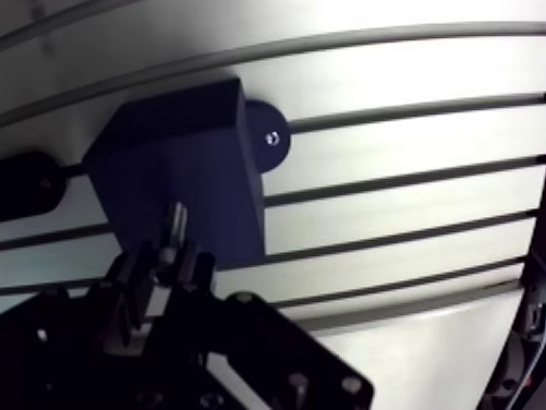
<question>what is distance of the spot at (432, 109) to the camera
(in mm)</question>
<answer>Approximately 254 mm.</answer>
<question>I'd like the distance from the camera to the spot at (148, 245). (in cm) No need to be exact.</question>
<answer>Approximately 17 cm.</answer>
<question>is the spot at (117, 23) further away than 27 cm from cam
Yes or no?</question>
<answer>No.</answer>
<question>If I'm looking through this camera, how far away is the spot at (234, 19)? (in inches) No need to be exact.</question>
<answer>Approximately 8 in.</answer>
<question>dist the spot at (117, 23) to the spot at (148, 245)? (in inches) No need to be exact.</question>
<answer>Approximately 5 in.</answer>
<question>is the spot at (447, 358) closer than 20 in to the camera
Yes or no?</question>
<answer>Yes.</answer>
